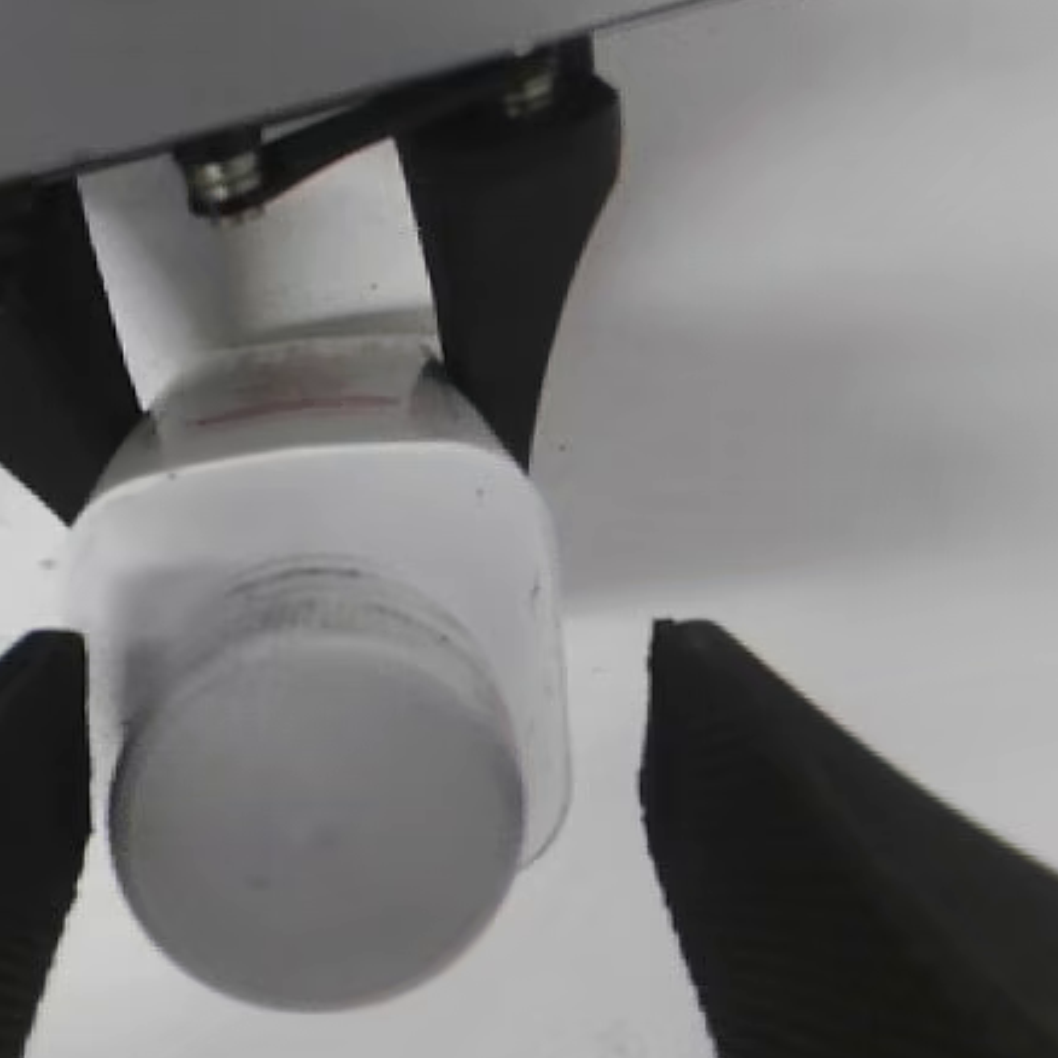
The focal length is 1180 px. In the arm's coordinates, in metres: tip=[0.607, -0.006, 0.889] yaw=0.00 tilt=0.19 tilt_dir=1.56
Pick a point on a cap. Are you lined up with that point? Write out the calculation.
Cap: at (322, 841)
Spot straight below the gripper: (373, 716)
Error right in the image ≈ -0.005 m
Error up in the image ≈ -0.005 m
Image right, in the arm's axes = (cos(yaw), sin(yaw)) = (cos(0.00), sin(0.00)) = (1.000, 0.000)
Image up, in the arm's axes = (-sin(yaw), cos(yaw)) = (0.000, 1.000)
Move = error right · image right + error up · image up = -0.005 · (1.000, 0.000) + (-0.005) · (0.000, 1.000) = (-0.005, -0.005) m
Goal = tip + move = (0.607, -0.006) + (-0.005, -0.005) = (0.602, -0.011) m
Length of the move = √((-0.005)² + (-0.005)²) = 0.007 m
Lined up (within 0.02 m)? 0.007 < 0.02, so yes
